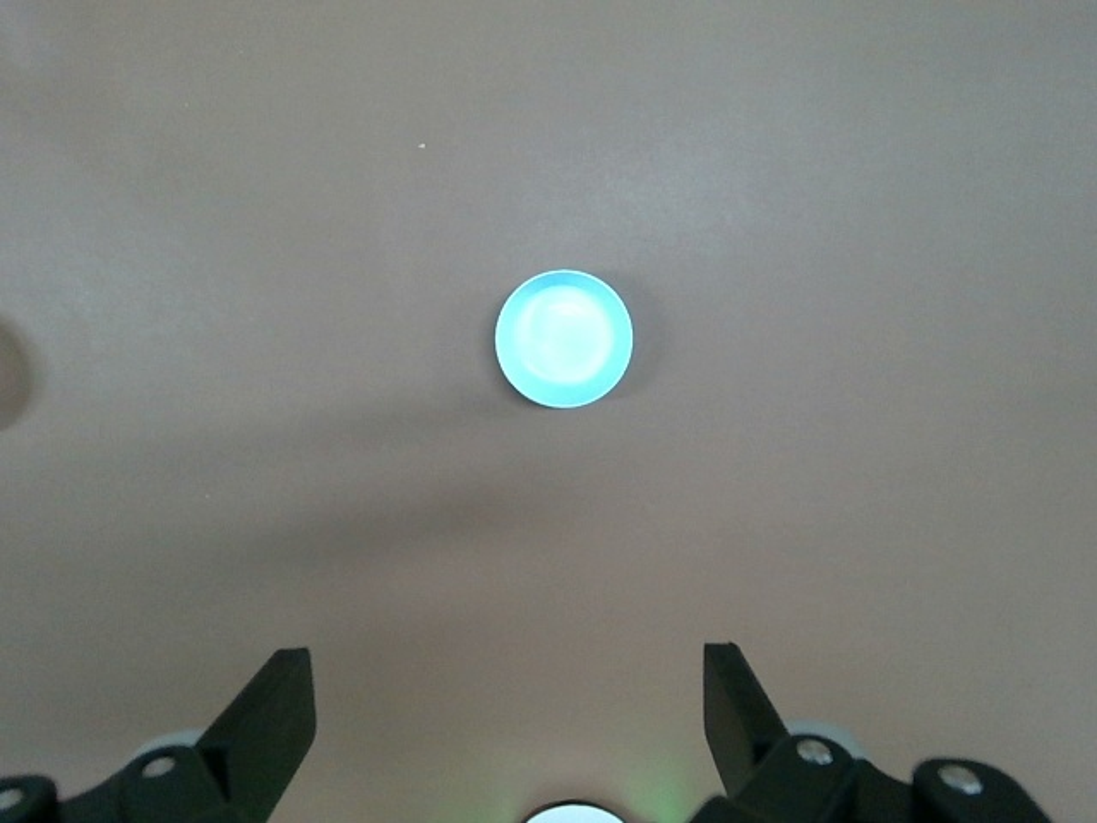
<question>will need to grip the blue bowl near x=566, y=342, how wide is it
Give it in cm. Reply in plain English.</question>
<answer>The span of the blue bowl near x=566, y=342 from edge to edge is 12.4 centimeters.</answer>
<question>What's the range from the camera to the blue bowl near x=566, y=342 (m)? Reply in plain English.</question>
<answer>The blue bowl near x=566, y=342 appears at a camera distance of 0.612 meters.</answer>
